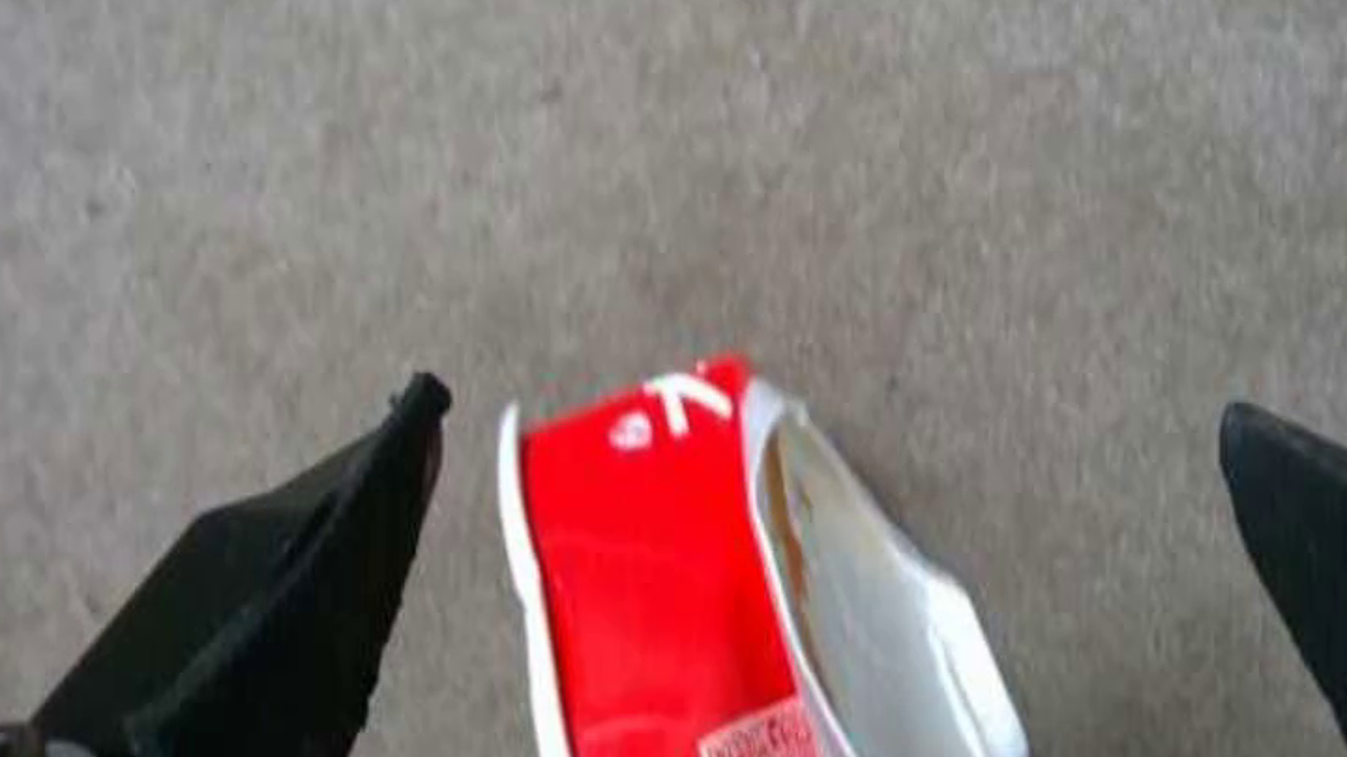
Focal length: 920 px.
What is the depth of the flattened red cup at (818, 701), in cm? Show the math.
Actual size: about 9.4 cm
Endpoints: (537, 747), (998, 673)
Size in the image = sqrt((998 - 537)^2 + (747 - 673)^2) = 467 px
Depth = focal length * actual size / size in the image = 920 * 9.4 / 467 = 18.5 cm
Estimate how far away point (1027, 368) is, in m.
0.221
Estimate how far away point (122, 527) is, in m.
0.209
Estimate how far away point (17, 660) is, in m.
0.198
